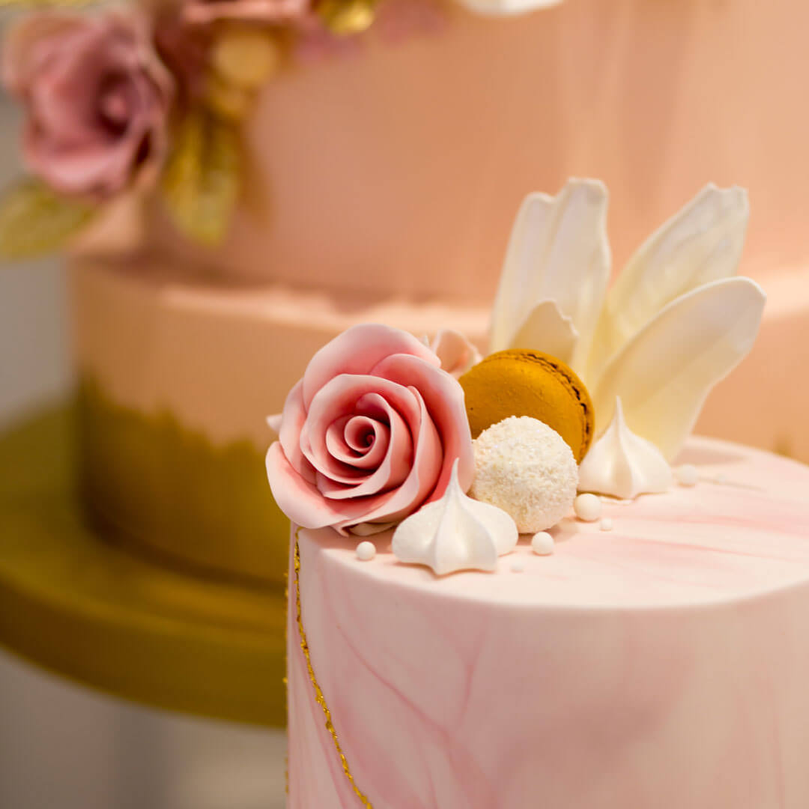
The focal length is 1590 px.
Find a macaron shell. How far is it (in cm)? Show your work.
Location: (529, 395)
Opposite edges: (464, 374), (593, 415)
Size in pixels = sqrt((593 - 464)^2 + (415 - 374)^2) = 135 px
Real size ≈ 4.1 cm
Distance from the camera = focal length * real size / size in pixels = 1590 * 4.1 / 135 = 48.3 cm
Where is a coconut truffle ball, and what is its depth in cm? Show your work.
Location: (525, 473)
Opposite edges: (493, 425), (558, 521)
Size in pixels = sqrt((558 - 493)^2 + (521 - 425)^2) = 116 px
Real size ≈ 3.4 cm
Distance from the camera = focal length * real size / size in pixels = 1590 * 3.4 / 116 = 46.6 cm
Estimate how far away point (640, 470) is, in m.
0.492
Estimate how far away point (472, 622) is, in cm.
41.7
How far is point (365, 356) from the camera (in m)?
0.459
